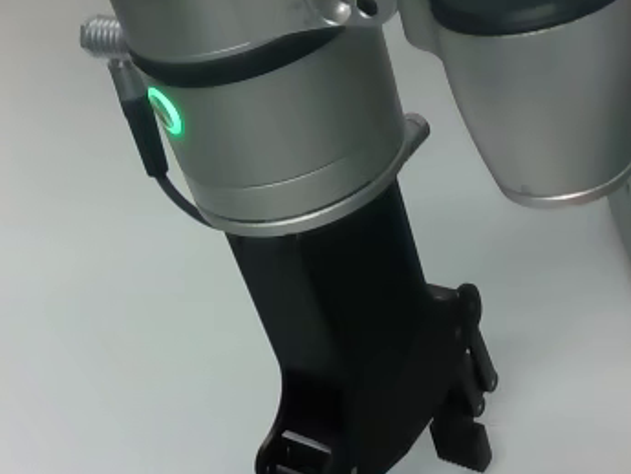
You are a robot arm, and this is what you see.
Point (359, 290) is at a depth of 27.7 cm.
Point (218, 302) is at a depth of 47.3 cm.
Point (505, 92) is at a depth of 20.0 cm.
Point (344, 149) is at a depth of 24.7 cm.
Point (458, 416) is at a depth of 36.5 cm.
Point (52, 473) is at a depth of 41.5 cm.
